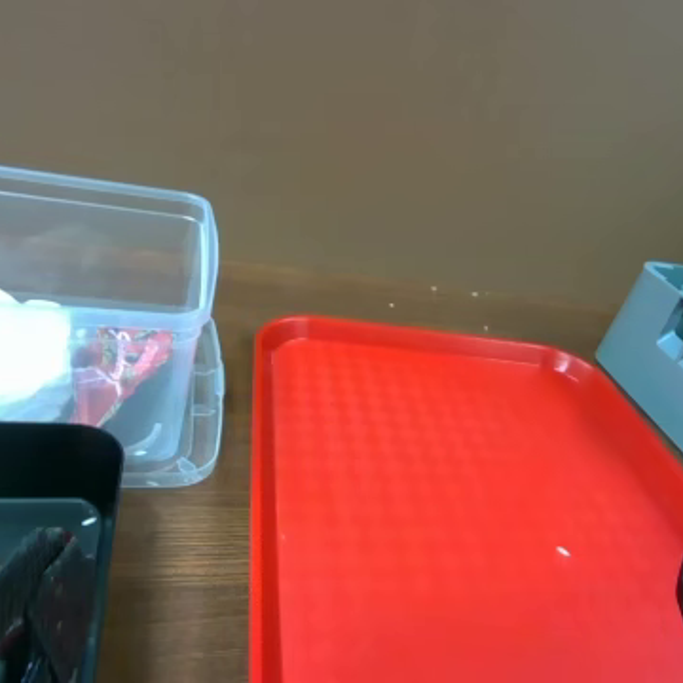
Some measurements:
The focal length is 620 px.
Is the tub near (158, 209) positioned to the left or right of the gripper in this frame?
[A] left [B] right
A

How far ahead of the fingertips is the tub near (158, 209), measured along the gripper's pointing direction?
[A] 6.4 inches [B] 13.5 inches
B

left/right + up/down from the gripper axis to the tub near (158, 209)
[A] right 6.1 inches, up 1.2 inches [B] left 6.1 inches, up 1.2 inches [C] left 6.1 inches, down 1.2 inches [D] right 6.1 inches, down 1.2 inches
C

